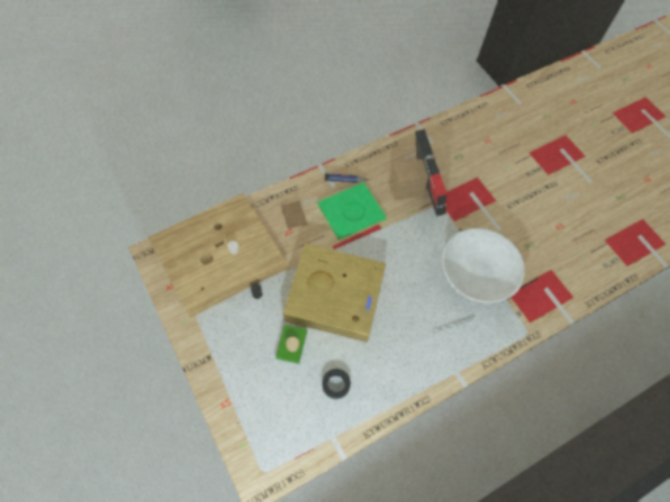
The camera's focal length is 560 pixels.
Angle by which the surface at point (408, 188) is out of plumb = 0°
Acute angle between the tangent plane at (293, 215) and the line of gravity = 90°
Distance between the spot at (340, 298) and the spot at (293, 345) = 0.125 meters
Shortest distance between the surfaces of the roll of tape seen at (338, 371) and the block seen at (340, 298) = 0.067 meters
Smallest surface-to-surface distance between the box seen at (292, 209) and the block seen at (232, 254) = 0.044 meters
